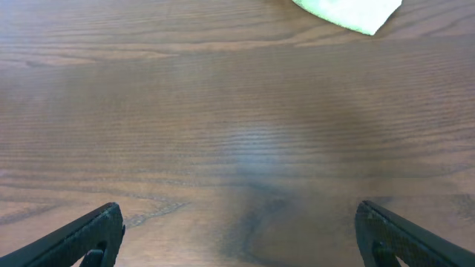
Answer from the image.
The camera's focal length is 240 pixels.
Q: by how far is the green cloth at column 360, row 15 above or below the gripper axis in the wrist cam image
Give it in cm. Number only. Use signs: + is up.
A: 8.1
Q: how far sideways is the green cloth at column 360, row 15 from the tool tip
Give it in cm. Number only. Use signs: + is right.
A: 14.9
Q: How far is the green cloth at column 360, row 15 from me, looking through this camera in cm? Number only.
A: 28.8
